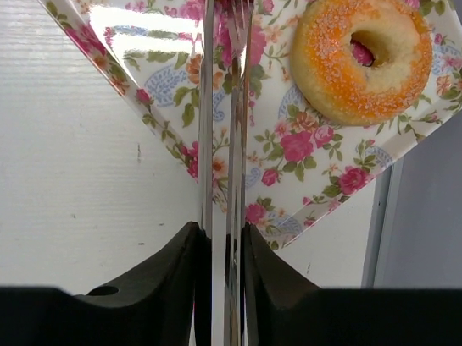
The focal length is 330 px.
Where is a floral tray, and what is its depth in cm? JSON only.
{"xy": [138, 31], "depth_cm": 20.5}
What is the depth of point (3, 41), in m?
0.195
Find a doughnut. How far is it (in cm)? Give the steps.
Location: (355, 94)
Edges: (302, 17), (418, 95)
Span in the image = √((418 - 302)² + (95 - 17)²) = 140 px
Actual span ≈ 9.6 cm
Distance = focal length · actual span / span in the image = 330 · 9.6 / 140 = 22.6 cm
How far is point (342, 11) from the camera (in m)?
0.204
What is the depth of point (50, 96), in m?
0.209
